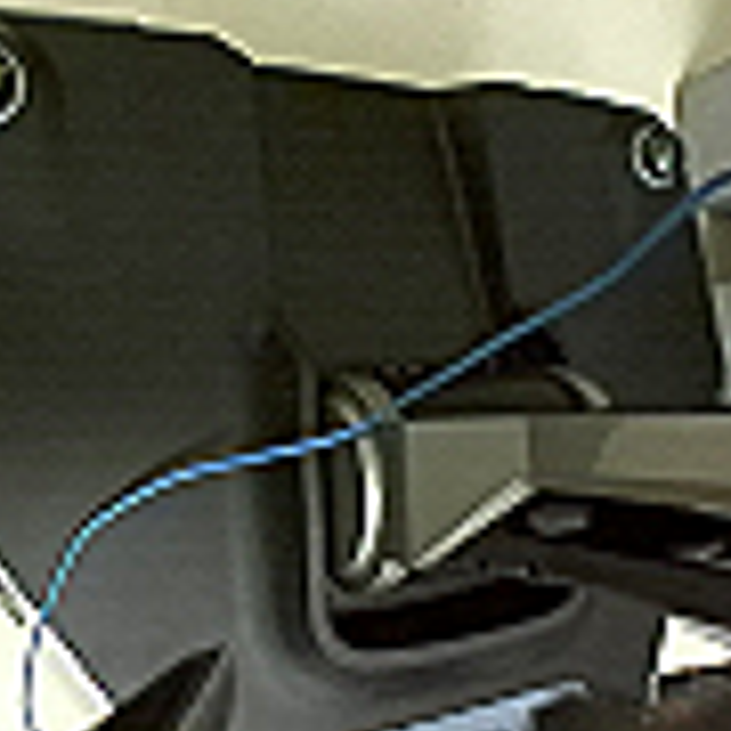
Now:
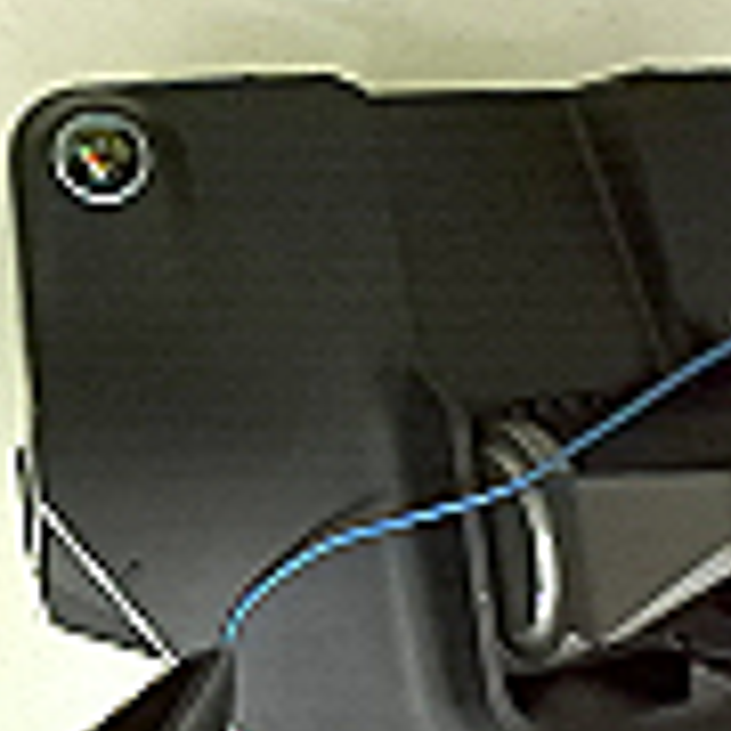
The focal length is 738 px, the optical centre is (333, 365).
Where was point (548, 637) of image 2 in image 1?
[369, 565]
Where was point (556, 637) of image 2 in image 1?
[376, 564]
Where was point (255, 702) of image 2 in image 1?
[90, 625]
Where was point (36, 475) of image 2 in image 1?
out of view
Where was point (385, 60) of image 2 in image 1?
[270, 37]
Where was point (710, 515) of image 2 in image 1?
[508, 452]
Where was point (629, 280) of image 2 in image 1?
[470, 267]
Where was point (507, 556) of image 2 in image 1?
[339, 494]
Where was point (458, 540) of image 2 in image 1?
[296, 479]
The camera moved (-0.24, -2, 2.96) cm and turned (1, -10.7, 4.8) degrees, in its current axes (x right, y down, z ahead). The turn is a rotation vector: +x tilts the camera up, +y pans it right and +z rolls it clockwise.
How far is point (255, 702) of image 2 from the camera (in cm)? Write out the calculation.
Same point in image 1: (90, 625)
Lens distortion: small
Without the rotation = (90, 625) rotated by (-1, 10.7, -4.8) degrees = (256, 642)
Disparity in y = 642 - 702 = -60 px
Pixels from centre = 642 - 365 = 277 px
Depth = (focal length × move down - pixels from centre × move ahead) / disparity = (738 × (-2) - 277 × 2.96) / (-60) = (-1476 - 819.92) / (-60) = -2295.92 / (-60) = 38.3 cm
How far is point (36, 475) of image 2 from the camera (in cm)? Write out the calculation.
Same point in image 1: out of view, so can't triangulate
Depth ≈ 39.6 cm
